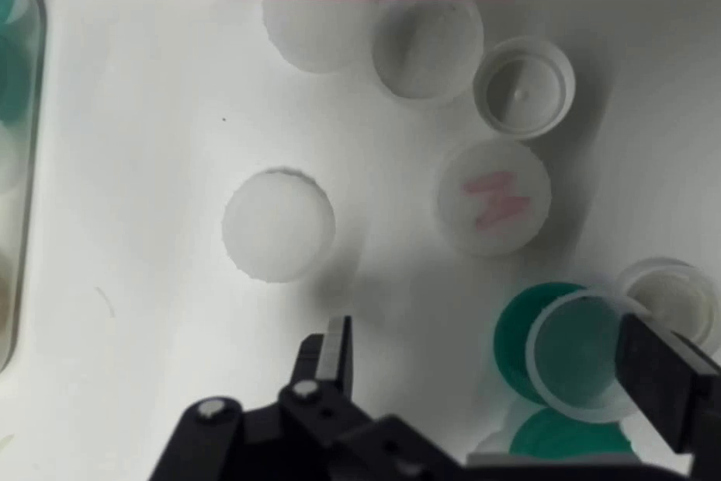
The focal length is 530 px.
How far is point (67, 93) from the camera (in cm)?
20.9
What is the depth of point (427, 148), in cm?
18.6
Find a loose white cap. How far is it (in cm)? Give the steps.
Pixel: (279, 225)
Edge pixels: (274, 169), (282, 282)
Span in pixels = sqrt((282 - 274)^2 + (282 - 169)^2) = 113 px
True span: about 4.1 cm
Distance = focal length * true span / span in pixels = 530 * 4.1 / 113 = 19.2 cm
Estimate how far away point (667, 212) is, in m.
0.17
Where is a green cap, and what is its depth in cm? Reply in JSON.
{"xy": [514, 340], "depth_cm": 17.8}
